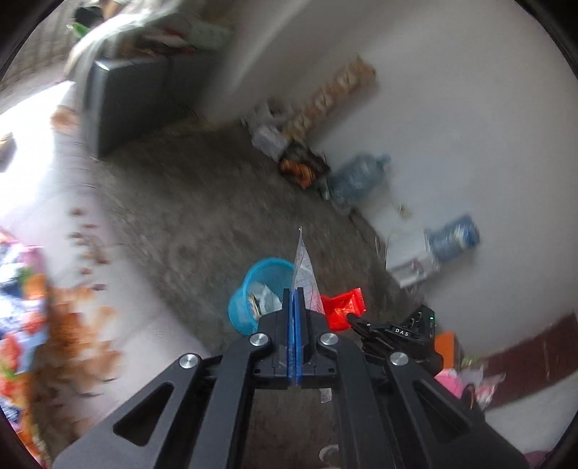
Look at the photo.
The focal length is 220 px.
Checking the grey floor at 188,202 against the dark cabinet at 123,105, the farther from the camera turns out to be the grey floor.
The z-distance from the camera to pixel 207,336 is 65.0cm.
Measured from the camera, pixel 172,258 is 69.3cm away.
Out of pixel 270,136 and pixel 110,205, closest to the camera is pixel 110,205.
The distance between the lens and pixel 329,218 is 137.0cm.
The camera depth at pixel 143,264 is 61.4cm.
